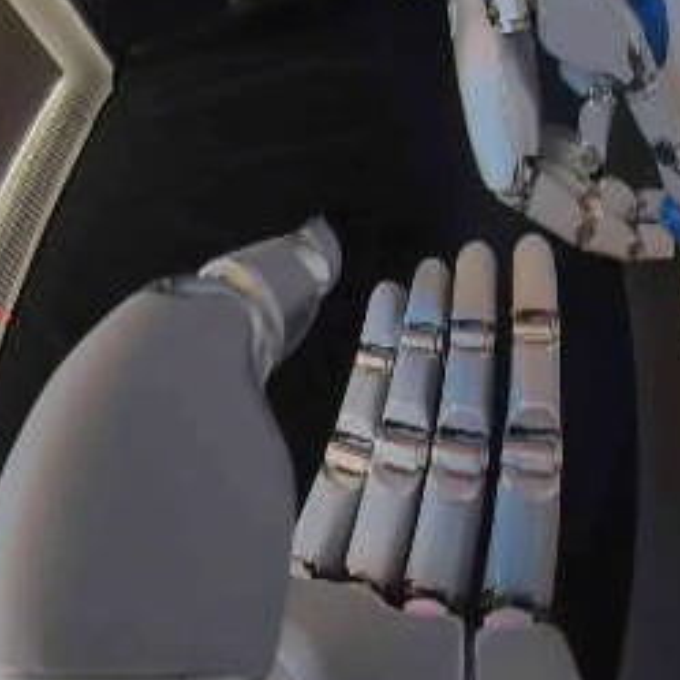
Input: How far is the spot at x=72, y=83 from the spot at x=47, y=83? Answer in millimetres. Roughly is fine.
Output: 124 millimetres
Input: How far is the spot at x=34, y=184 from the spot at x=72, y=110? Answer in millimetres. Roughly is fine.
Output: 366 millimetres
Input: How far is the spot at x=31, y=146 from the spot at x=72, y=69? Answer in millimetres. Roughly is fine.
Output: 422 millimetres
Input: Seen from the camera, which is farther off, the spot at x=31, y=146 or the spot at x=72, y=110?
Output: the spot at x=72, y=110
